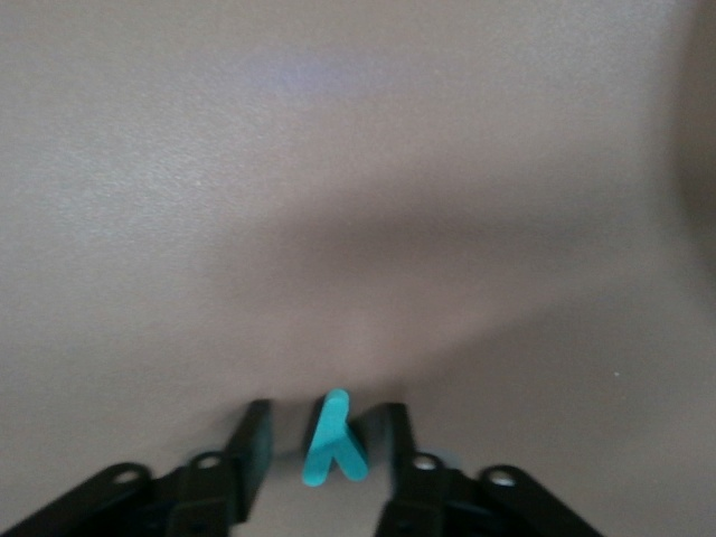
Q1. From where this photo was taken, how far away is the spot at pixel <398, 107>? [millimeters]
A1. 141

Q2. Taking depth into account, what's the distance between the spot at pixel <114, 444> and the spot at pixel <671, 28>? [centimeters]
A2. 23.8

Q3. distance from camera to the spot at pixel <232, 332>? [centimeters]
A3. 15.1

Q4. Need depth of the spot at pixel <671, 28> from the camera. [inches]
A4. 5.5

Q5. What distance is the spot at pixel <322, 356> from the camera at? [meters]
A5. 0.153

